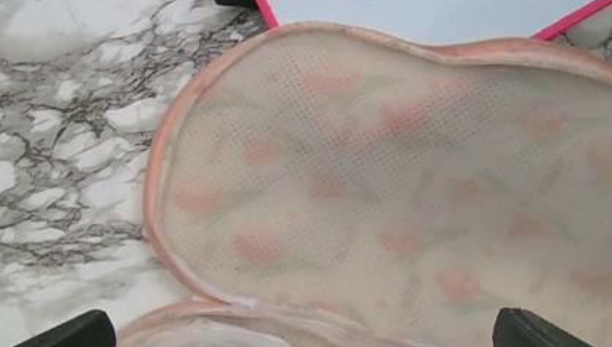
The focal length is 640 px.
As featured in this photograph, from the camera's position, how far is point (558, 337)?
0.383 feet

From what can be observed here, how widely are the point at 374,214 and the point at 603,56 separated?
20.7cm

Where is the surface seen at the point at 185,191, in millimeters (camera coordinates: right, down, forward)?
(-70, 11, 375)

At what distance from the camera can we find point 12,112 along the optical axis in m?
0.399

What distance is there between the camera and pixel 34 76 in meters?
0.410

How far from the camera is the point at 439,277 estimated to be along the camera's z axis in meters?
0.369

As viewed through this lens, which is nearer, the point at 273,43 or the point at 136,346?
the point at 136,346

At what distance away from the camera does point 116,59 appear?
1.372 feet

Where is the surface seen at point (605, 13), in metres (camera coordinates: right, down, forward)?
(0.215, -0.114, 0.458)

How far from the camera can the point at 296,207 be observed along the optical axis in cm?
38.4

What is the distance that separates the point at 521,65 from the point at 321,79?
11.0cm

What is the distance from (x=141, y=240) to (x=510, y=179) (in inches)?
8.48

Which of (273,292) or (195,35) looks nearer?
(273,292)

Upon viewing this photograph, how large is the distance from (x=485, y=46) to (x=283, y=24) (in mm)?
122

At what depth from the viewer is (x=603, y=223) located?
357 millimetres

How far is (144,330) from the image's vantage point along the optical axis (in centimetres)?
34.7

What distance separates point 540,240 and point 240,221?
0.178m

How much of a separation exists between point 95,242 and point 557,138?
0.268 m

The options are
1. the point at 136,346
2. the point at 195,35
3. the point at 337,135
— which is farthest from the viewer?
the point at 195,35

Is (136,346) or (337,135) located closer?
(136,346)

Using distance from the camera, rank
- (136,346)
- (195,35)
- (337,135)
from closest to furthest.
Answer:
(136,346)
(337,135)
(195,35)

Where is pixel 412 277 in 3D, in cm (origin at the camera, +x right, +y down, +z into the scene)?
(6.3, 6.1, 36.8)

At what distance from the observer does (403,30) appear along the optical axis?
37.2 cm
